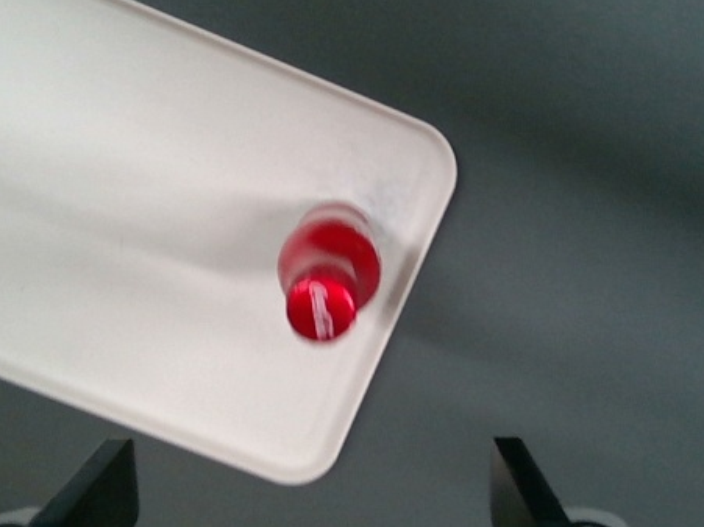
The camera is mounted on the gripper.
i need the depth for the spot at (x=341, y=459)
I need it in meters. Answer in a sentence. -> From where the picture was taken, the spot at (x=341, y=459) is about 0.438 meters away.
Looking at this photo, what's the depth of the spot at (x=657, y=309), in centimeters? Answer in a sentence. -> Along the camera's viewing axis, the spot at (x=657, y=309) is 42.4 centimeters out.
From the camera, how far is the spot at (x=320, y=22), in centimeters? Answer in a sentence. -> Relative to the camera, the spot at (x=320, y=22) sits at a depth of 38.0 centimeters.
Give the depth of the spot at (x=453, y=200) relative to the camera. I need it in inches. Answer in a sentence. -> In camera coordinates, the spot at (x=453, y=200) has a depth of 15.9 inches.
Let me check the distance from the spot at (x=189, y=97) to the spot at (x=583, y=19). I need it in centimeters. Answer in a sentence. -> The distance from the spot at (x=189, y=97) to the spot at (x=583, y=19) is 26.0 centimeters.
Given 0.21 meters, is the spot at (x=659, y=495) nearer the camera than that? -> No.
